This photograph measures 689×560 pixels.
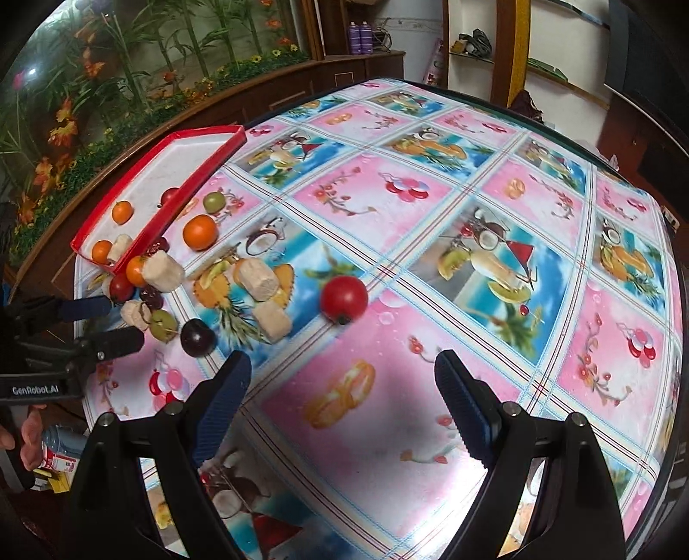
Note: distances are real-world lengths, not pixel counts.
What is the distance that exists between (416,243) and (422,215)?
0.121 ft

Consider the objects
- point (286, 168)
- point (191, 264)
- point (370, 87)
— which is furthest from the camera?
point (370, 87)

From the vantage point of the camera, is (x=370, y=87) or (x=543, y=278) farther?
(x=370, y=87)

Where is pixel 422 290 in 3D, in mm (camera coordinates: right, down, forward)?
(59, 4, 186)

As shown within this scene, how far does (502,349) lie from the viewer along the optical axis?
0.15 metres

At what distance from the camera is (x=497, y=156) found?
11.25 inches

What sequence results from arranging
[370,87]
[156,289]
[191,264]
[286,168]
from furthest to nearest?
[370,87], [286,168], [191,264], [156,289]

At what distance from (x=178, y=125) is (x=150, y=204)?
757mm

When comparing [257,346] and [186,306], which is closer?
[257,346]

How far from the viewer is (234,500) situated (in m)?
0.11

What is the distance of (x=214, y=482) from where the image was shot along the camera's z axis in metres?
0.12

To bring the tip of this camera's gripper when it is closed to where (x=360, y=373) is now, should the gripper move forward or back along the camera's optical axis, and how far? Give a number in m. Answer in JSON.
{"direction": "forward", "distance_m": 0.028}

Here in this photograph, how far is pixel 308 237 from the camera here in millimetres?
228

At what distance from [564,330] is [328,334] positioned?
0.18 m

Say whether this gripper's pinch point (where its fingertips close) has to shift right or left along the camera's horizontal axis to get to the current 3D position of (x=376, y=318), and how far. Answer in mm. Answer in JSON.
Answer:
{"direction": "right", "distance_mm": 22}

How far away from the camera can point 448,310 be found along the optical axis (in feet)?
0.57

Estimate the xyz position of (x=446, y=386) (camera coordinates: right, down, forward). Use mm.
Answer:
(42, 42, 96)

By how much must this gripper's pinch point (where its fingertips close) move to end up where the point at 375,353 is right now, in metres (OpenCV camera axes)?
(0.021, 0.008, 0.035)

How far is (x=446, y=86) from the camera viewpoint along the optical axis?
1.03m

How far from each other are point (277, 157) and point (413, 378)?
0.32 metres

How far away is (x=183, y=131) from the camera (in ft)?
1.21

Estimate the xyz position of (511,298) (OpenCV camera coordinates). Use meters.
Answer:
(0.129, 0.011, 0.172)

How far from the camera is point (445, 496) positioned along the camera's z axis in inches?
4.22

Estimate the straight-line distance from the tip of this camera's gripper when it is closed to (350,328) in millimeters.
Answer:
47

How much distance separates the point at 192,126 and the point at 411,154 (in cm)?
96.5

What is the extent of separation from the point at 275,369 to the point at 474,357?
13.1cm
